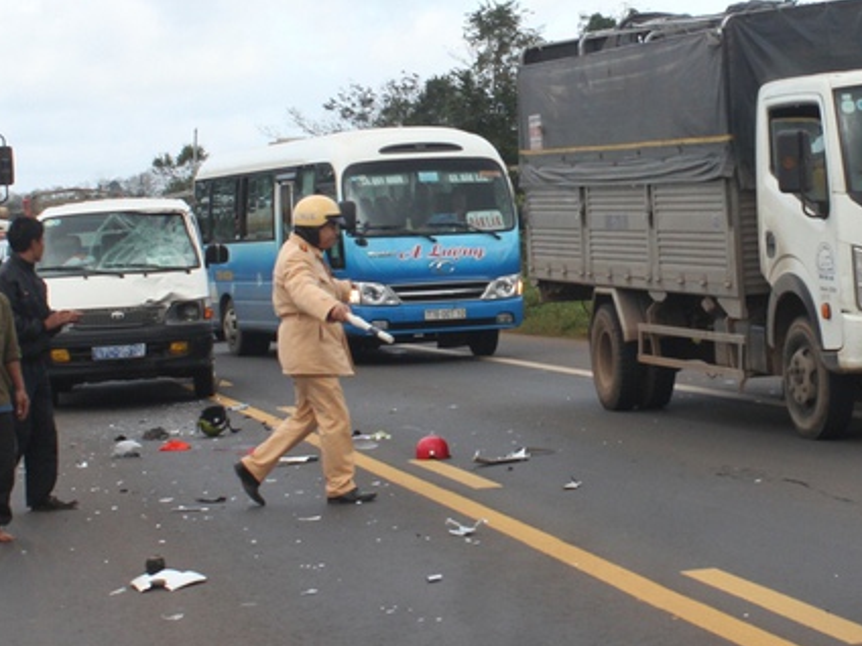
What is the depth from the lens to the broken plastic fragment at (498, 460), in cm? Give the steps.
Opposite edges: (472, 460), (530, 454)
Real span across the line of sight ≈ 40.4 cm
Apparent span = √((530 - 472)² + (460 - 454)²) = 58 px
Focal length ≈ 1780 px
Distance = focal length · real span / apparent span = 1780 · 40.4 / 58 = 1239.9 cm
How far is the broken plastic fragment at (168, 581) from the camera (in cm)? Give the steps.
Opposite edges: (129, 581), (207, 579)
Real span across the line of sight ≈ 37.4 cm
Apparent span = √((207 - 129)² + (581 - 579)²) = 78 px
Distance = focal length · real span / apparent span = 1780 · 37.4 / 78 = 853.5 cm
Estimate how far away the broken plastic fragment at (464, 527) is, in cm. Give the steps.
Opposite edges: (444, 524), (484, 526)
Real span across the line of sight ≈ 21.5 cm
Apparent span = √((484 - 444)² + (526 - 524)²) = 40 px
Distance = focal length · real span / apparent span = 1780 · 21.5 / 40 = 956.8 cm
